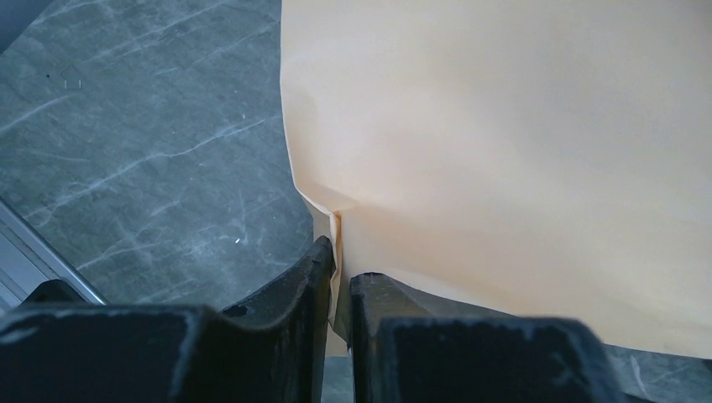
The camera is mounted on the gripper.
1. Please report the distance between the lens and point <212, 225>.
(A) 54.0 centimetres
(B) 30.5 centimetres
(B) 30.5 centimetres
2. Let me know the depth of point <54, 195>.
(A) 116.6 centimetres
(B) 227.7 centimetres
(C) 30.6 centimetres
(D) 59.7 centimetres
(C) 30.6 centimetres
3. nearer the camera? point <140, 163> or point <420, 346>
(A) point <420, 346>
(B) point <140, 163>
(A) point <420, 346>
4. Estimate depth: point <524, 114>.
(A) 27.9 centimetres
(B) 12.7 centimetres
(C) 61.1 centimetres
(A) 27.9 centimetres
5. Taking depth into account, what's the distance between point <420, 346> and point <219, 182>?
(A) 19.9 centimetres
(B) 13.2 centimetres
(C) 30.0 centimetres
(C) 30.0 centimetres
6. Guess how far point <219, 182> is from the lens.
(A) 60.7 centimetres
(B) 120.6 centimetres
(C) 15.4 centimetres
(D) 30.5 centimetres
(D) 30.5 centimetres
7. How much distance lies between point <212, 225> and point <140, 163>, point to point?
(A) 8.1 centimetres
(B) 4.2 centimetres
(A) 8.1 centimetres
